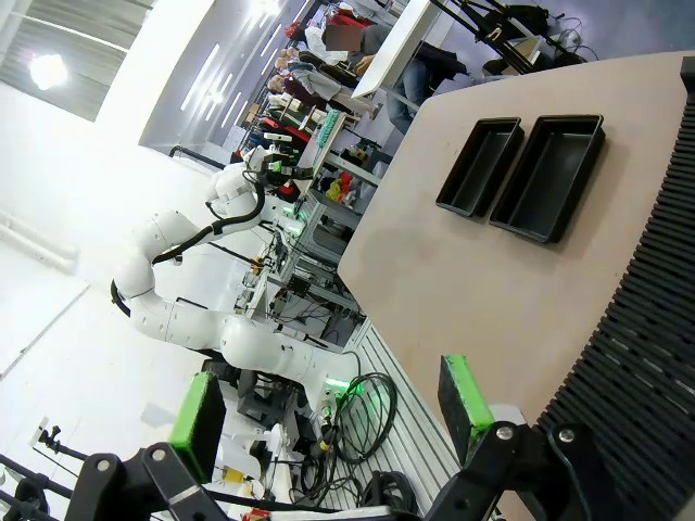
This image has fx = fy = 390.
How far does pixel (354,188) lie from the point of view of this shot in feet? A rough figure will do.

14

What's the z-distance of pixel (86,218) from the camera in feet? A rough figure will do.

12

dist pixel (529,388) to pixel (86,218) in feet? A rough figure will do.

15

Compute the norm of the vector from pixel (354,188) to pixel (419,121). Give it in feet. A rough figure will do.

10

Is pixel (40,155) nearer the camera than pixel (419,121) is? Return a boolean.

False

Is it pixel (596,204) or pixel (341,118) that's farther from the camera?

pixel (341,118)

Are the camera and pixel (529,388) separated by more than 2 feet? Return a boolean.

False

